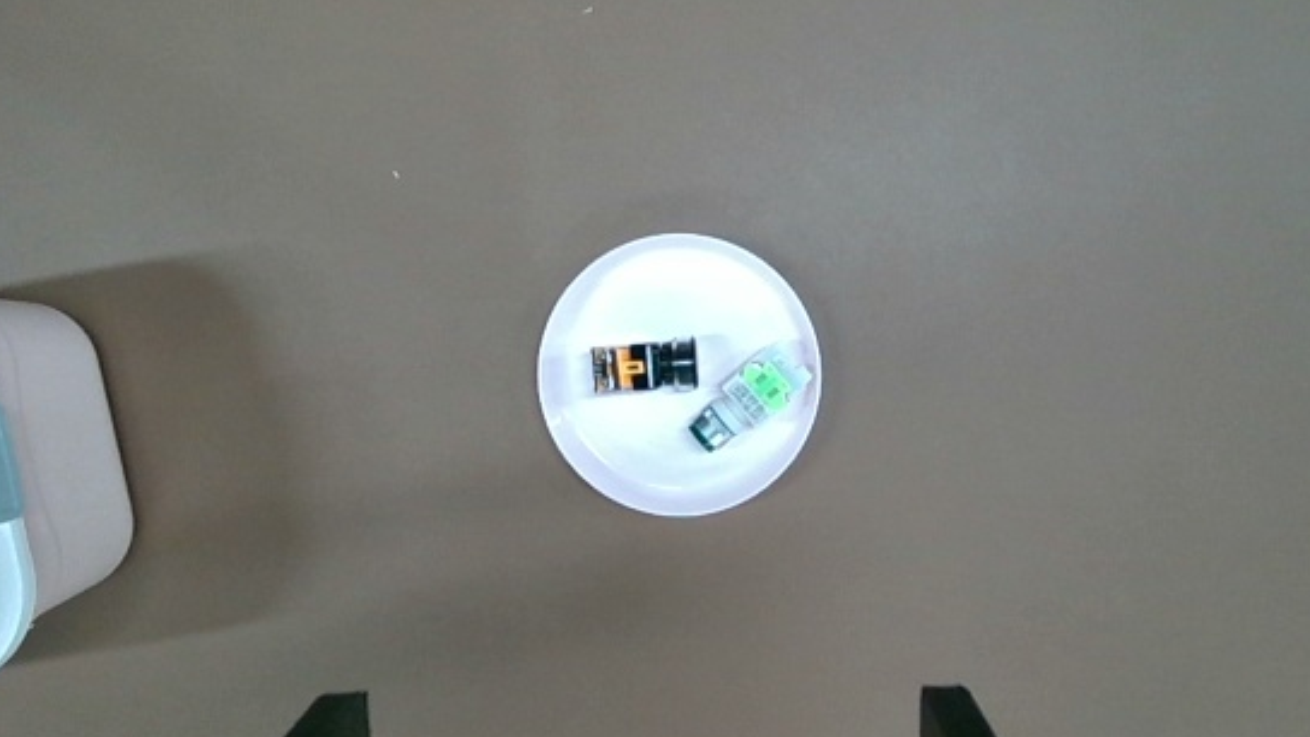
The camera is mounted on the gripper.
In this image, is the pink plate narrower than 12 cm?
No.
